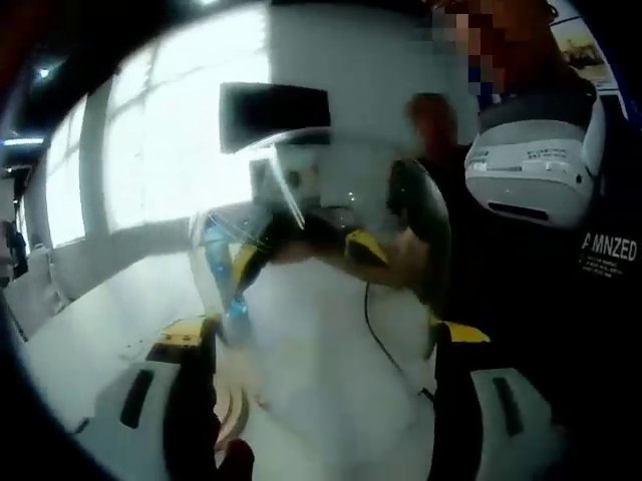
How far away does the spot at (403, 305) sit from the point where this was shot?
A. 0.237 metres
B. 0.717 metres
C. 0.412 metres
C. 0.412 metres
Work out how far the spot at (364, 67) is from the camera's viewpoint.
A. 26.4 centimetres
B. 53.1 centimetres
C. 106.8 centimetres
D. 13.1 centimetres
C. 106.8 centimetres
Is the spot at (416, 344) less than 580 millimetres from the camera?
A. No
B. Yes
B. Yes
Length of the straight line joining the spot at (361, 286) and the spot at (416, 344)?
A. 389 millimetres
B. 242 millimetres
B. 242 millimetres
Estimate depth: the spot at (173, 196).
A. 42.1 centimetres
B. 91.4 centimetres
B. 91.4 centimetres
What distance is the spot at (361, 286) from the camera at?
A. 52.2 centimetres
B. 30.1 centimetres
A. 52.2 centimetres
